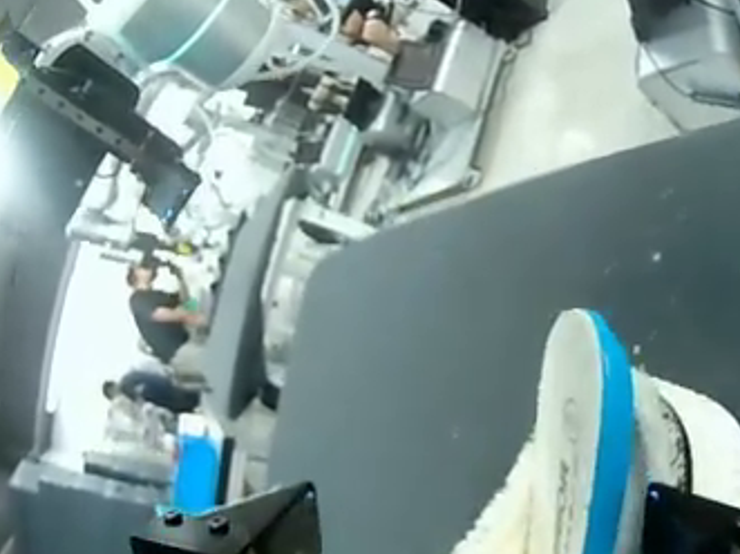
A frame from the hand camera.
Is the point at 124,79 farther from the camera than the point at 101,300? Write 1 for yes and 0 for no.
0
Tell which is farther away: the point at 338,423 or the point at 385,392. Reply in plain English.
Farther: the point at 338,423
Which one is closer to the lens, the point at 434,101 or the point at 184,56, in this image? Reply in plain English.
It's the point at 184,56.
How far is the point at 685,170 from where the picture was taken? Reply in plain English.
178 millimetres or so.
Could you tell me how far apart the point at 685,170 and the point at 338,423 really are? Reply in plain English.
approx 366 millimetres
